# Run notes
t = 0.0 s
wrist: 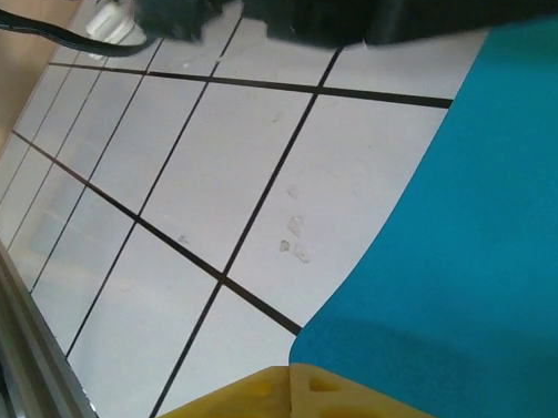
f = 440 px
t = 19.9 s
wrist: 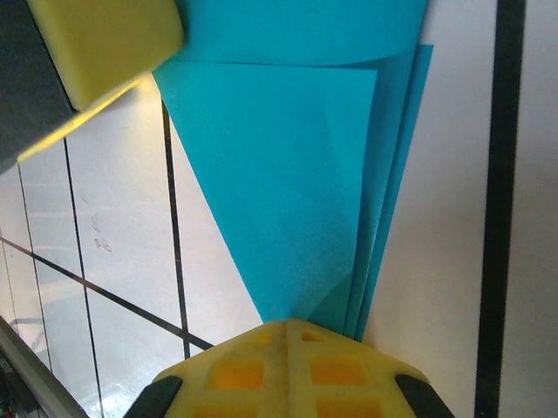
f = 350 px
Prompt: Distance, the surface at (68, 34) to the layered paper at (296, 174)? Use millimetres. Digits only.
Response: 62

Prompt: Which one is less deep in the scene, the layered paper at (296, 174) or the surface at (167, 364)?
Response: layered paper at (296, 174)

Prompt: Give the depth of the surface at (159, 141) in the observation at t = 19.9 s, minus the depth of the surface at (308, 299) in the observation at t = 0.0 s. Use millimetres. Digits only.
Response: -44

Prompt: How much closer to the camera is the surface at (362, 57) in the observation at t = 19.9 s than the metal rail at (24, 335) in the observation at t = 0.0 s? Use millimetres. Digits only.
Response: 255

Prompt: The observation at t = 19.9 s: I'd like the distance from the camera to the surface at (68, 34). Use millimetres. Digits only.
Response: 78

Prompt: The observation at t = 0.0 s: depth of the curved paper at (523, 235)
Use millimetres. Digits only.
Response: 128

